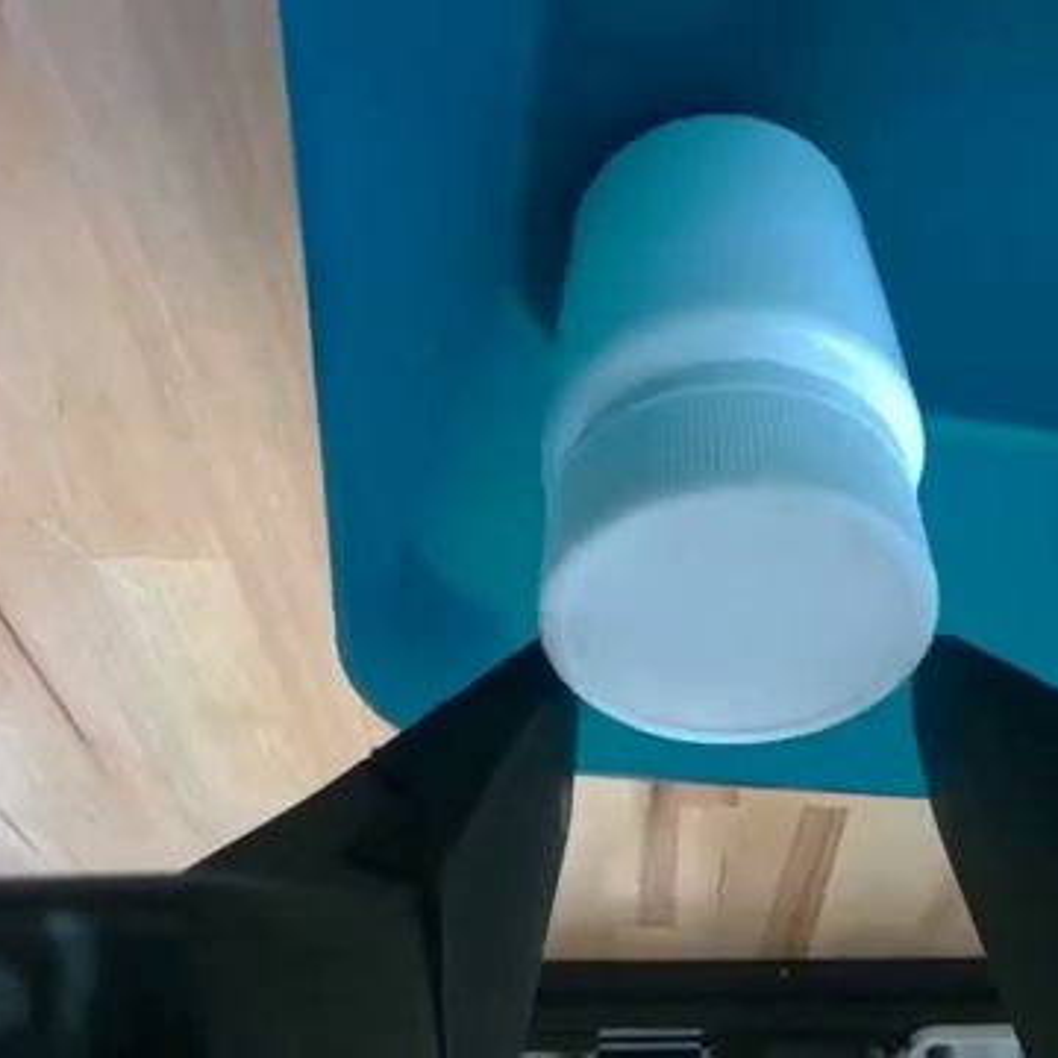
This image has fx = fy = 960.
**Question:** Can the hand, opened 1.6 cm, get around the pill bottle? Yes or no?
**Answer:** no

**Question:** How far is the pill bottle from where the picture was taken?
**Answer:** 7.9 cm

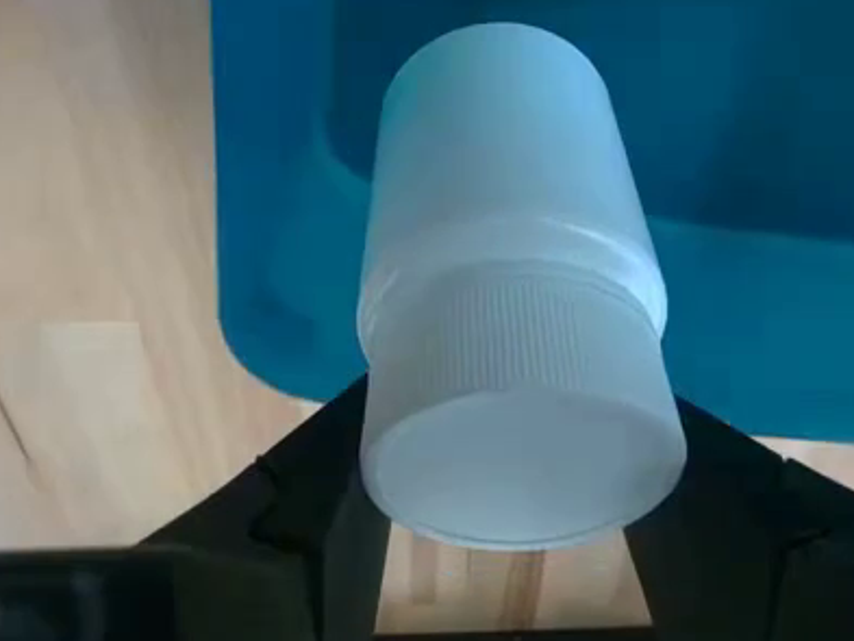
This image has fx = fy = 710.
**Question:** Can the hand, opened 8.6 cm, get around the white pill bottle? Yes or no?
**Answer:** yes

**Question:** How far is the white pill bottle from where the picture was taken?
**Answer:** 8.0 cm

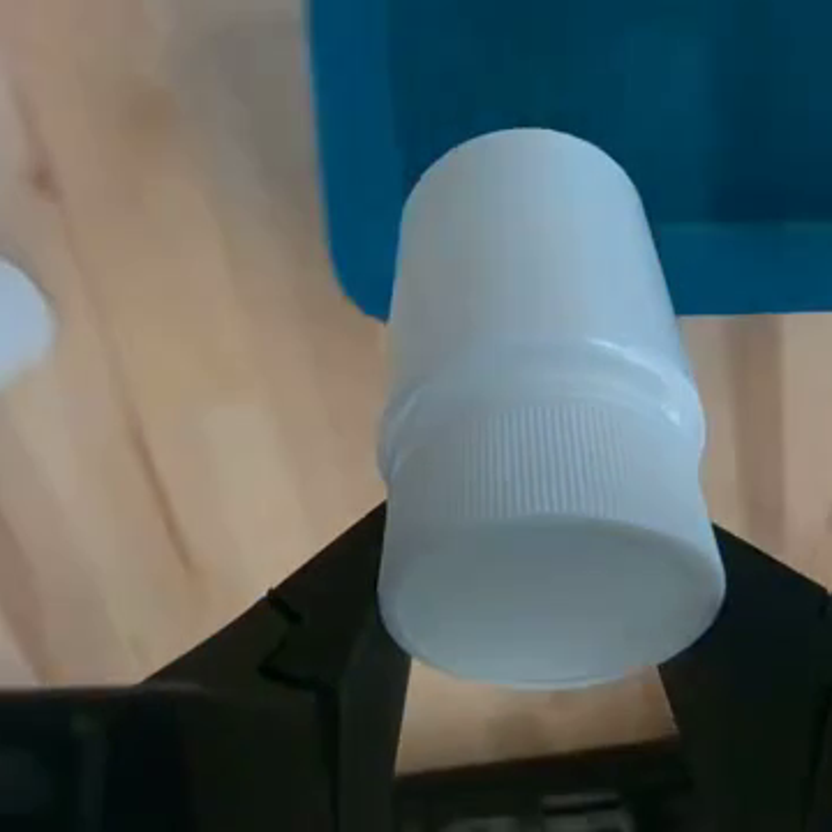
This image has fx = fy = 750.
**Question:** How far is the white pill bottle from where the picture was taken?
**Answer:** 8.1 cm

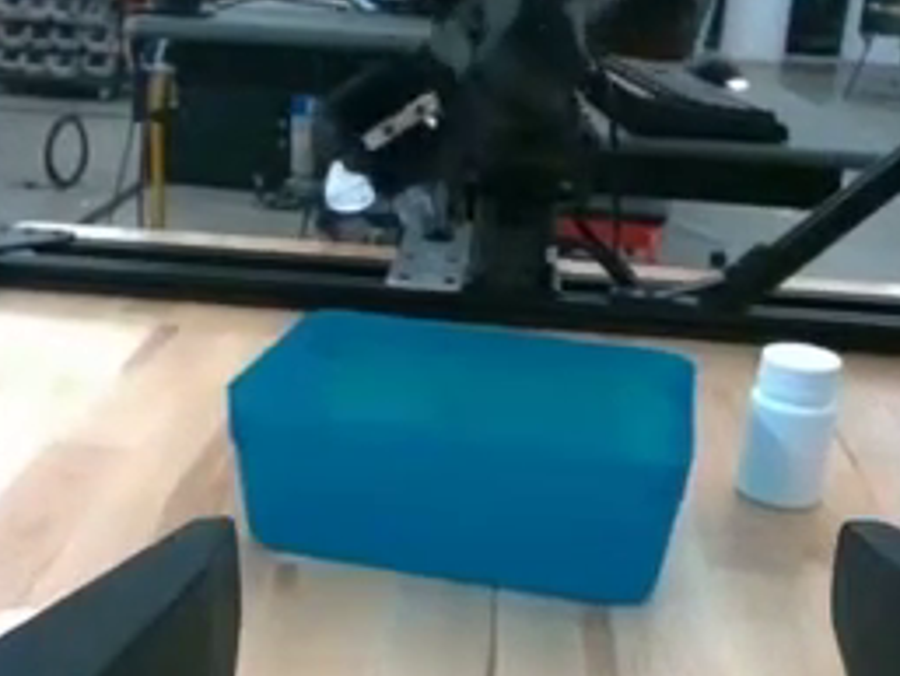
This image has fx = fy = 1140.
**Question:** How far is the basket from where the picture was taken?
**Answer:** 44.9 cm

